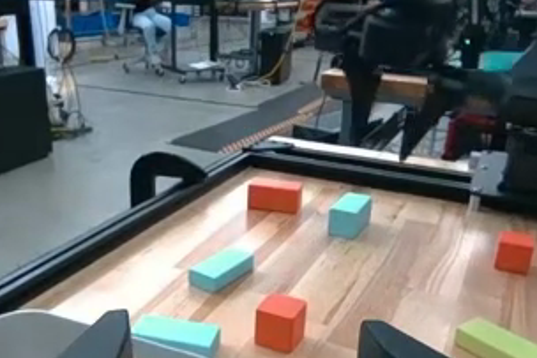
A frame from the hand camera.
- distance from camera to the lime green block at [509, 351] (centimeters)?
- 40.3 centimeters.
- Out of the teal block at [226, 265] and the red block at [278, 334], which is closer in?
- The red block.
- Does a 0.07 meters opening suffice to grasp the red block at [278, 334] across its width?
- Yes.
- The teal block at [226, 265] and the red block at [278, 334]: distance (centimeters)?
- 11.1 centimeters.
